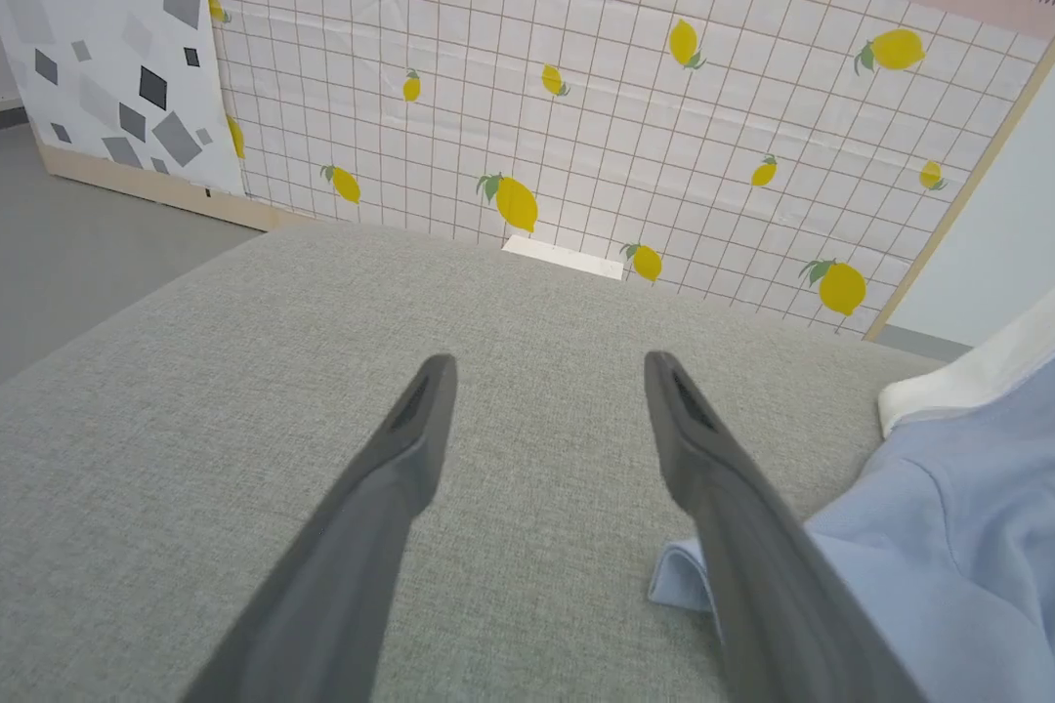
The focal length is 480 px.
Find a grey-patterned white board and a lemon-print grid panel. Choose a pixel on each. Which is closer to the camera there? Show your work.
Grey-patterned white board: pixel (104, 88), depth ≈ 91.6 cm
Lemon-print grid panel: pixel (642, 128), depth ≈ 75.1 cm
Compare the depths: 75.1 < 91.6
Closer: lemon-print grid panel
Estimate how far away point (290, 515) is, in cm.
17.4
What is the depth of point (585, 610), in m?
0.161
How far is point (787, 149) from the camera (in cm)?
72.2
